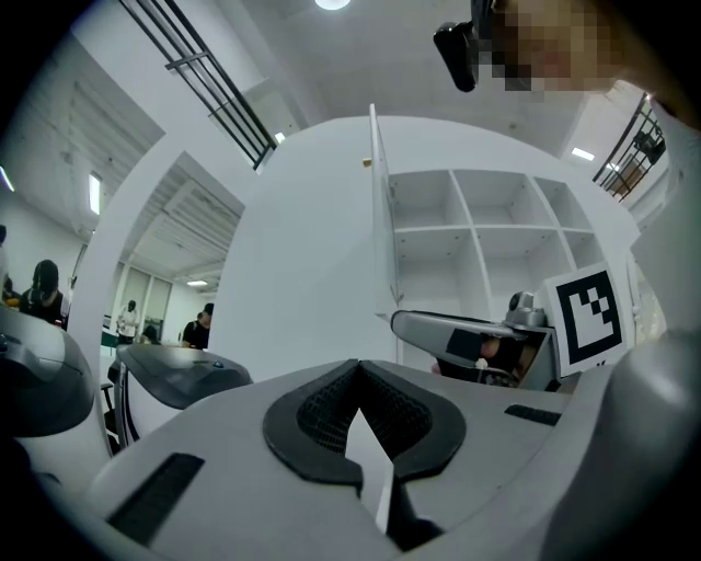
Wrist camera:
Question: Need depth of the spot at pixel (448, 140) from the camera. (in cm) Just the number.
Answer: 98.0

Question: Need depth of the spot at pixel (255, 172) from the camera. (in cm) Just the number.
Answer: 142.4

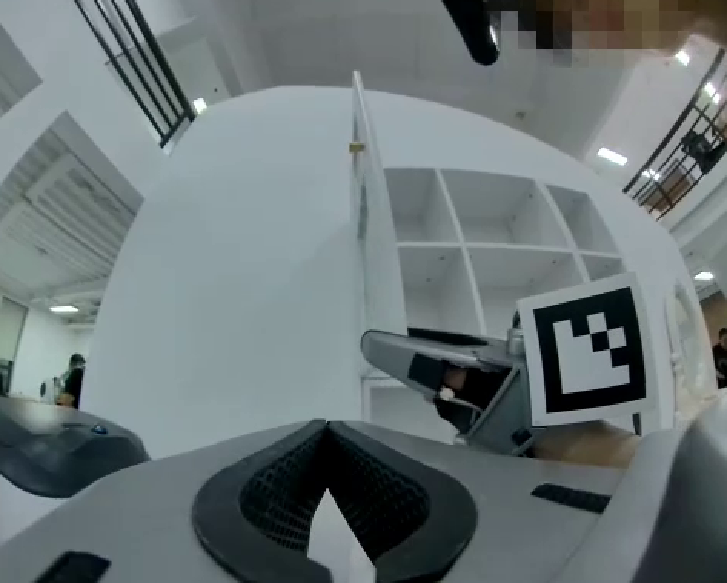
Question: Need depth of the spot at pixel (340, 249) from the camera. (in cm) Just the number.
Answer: 87.1

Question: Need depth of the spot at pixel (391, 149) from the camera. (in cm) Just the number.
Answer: 115.9

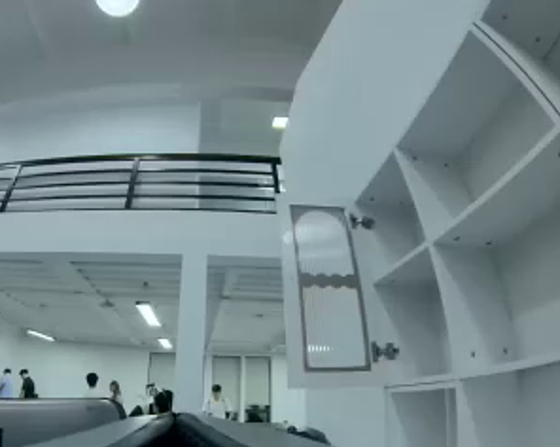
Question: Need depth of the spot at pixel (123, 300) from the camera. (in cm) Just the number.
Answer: 336.1

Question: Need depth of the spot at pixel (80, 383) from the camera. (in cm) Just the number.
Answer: 376.7

